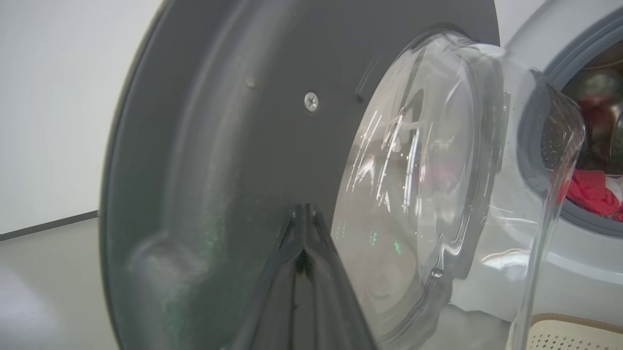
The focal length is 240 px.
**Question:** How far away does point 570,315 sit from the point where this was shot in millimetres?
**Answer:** Approximately 407 millimetres

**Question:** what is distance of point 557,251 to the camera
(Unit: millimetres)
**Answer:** Approximately 405 millimetres

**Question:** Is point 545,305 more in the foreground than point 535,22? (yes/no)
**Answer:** No

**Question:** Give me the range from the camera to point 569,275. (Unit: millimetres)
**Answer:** Approximately 398 millimetres

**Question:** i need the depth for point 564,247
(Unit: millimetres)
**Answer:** Approximately 397 millimetres

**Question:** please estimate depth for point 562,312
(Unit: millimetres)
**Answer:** Approximately 416 millimetres

